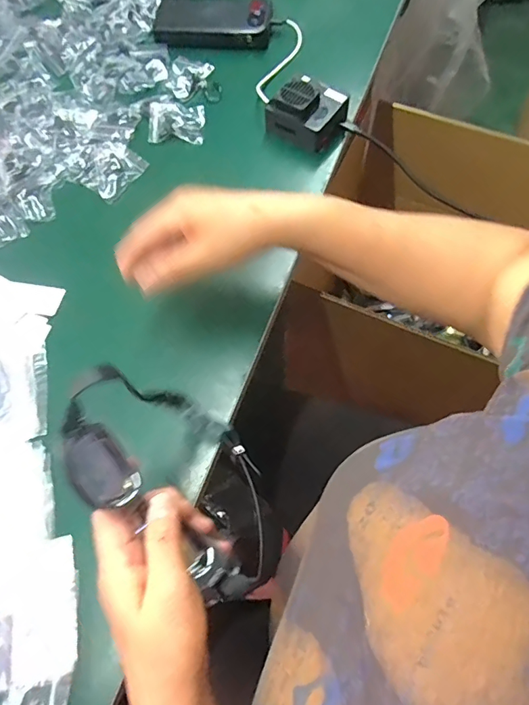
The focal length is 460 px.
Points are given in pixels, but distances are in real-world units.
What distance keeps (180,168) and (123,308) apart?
193 millimetres

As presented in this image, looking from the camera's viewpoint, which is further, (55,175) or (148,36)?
(148,36)

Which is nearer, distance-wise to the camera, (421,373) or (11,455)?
(11,455)

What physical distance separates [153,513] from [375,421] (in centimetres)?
41.1

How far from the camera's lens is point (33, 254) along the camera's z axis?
0.510 meters

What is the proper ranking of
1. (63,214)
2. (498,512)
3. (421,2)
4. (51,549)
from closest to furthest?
(498,512) → (51,549) → (63,214) → (421,2)

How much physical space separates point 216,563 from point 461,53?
1.053 meters

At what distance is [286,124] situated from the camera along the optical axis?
537 mm

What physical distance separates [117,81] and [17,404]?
438 millimetres

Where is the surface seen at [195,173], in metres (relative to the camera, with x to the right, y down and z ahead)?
(-0.084, -0.217, 0.554)

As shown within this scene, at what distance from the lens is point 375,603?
0.749ft

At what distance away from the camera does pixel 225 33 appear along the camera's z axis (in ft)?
2.019

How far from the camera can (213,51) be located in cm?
61.9

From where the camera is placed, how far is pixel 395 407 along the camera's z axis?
2.097ft

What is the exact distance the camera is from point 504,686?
0.509ft

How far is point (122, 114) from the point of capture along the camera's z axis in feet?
1.859

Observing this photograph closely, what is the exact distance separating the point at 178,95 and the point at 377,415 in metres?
0.504

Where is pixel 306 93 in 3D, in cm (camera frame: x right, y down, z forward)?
(4.7, -29.5, 51.9)

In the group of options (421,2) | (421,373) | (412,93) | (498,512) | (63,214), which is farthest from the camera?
(412,93)

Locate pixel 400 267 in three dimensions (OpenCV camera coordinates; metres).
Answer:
(0.114, -0.071, 0.384)

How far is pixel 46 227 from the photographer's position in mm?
521

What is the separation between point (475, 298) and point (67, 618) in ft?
1.374

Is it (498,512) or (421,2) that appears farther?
(421,2)
